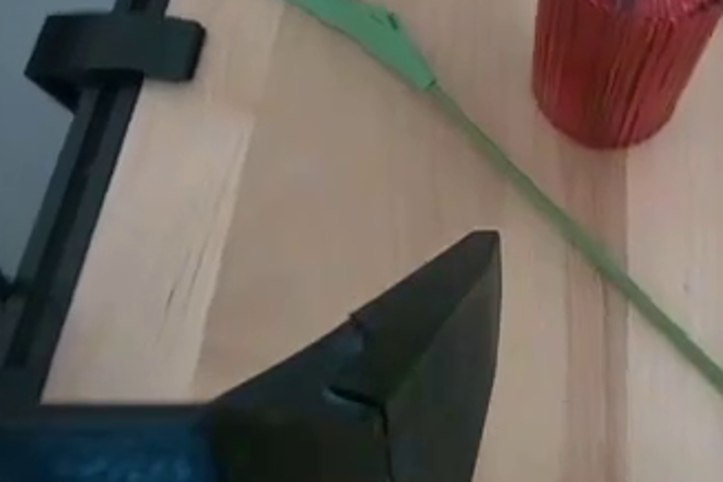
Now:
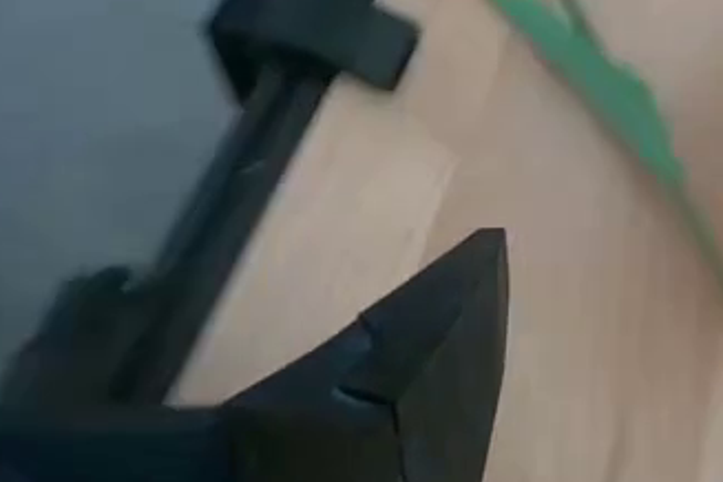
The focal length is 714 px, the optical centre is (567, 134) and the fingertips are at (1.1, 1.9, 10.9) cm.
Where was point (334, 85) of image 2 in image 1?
[143, 88]
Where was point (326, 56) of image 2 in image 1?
[128, 68]
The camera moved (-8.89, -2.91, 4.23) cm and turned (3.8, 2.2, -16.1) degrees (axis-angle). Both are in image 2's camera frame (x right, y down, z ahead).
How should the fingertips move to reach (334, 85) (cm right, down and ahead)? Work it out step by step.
Match in image 1: (143, 88)
Lens distortion: small
Corrected for the turn = (143, 88) rotated by (-3.8, -2.2, 16.1) degrees = (132, 13)
Parallax in x = 132 - 334 = -202 px
Pixels from centre = 132 - 567 = -435 px
Depth = (focal length * move right - pixels from centre * move ahead) / parallax = (714 * (-8.89) - (-435) * 4.23) / (-202) = (-6347.46 - (-1840.05)) / (-202) = -4507.41 / (-202) = 22.3 cm
Right of the camera = (x - centre x) * depth / focal length = (334 - 567) * 22.3 / 714 = -7.3 cm
Down from the camera = (y - centre y) * depth / focal length = (85 - 134) * 22.3 / 714 = -1.5 cm
From the fingertips = (right, down, depth) - fingertips = (-7.3, -1.5, 22.3) - (1.1, 1.9, 10.9) = (-8.4, -3.4, 11.4) cm
If I closed now, would that point be between the fingertips? no
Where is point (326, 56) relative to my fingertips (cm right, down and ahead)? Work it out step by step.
Match in image 1: (128, 68)
Lens distortion: small
Corrected for the turn = (128, 68) rotated by (-3.8, -2.2, 16.1) degrees = (124, -11)
Parallax in x = 124 - 326 = -202 px
Pixels from centre = 124 - 567 = -443 px
Depth = (focal length * move right - pixels from centre * move ahead) / parallax = (714 * (-8.89) - (-443) * 4.23) / (-202) = (-6347.46 - (-1873.89)) / (-202) = -4473.57 / (-202) = 22.1 cm
Right of the camera = (x - centre x) * depth / focal length = (326 - 567) * 22.1 / 714 = -7.5 cm
Down from the camera = (y - centre y) * depth / focal length = (56 - 134) * 22.1 / 714 = -2.4 cm
From the fingertips = (right, down, depth) - fingertips = (-7.5, -2.4, 22.1) - (1.1, 1.9, 10.9) = (-8.6, -4.3, 11.2) cm
If I closed now, would that point be between the fingertips? no
